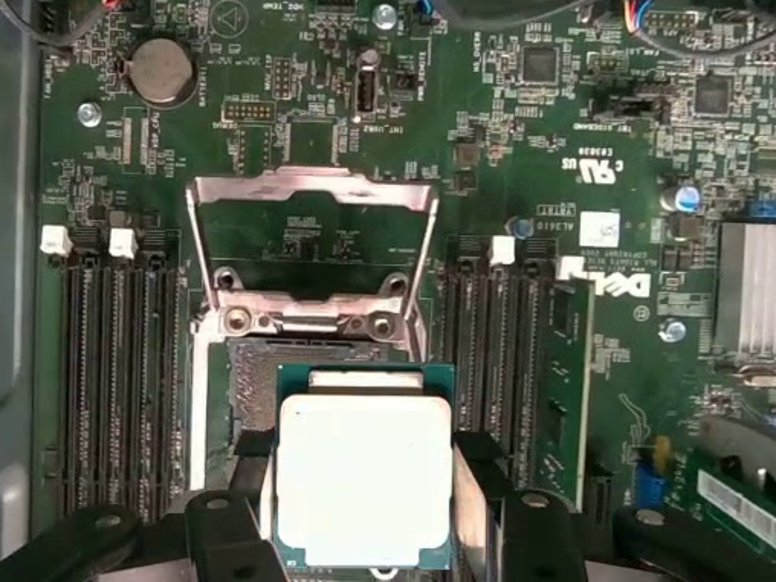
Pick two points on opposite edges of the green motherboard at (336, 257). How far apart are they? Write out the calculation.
Real span ≈ 22.2 cm
Endpoints: (42, 257), (723, 257)
Span in the image = 723 - 42 = 681 px
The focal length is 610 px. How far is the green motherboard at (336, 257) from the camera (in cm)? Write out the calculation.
Depth = focal length · real span / span in the image = 610 · 22.2 / 681 = 19.9 cm
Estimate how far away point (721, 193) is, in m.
0.20
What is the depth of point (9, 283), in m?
0.19
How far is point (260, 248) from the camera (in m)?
0.20
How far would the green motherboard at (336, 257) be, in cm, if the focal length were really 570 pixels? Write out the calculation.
Depth = focal length · real span / span in the image = 570 · 22.2 / 681 = 18.6 cm
